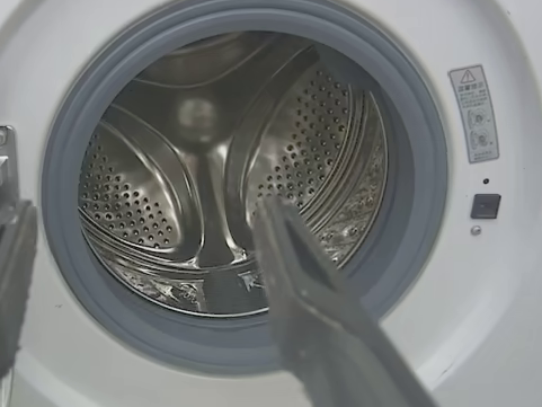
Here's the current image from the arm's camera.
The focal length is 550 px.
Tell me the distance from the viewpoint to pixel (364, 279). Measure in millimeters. Somewhere near 542 millimeters.
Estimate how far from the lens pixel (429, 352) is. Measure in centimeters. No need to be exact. I'd say 56 centimeters.
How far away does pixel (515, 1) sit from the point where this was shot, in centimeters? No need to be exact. 44 centimeters from the camera.
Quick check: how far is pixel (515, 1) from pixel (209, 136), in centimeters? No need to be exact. Roughly 49 centimeters in a straight line.
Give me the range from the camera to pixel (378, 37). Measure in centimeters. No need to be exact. Somewhere near 45 centimeters.
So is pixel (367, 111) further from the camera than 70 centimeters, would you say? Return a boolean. false
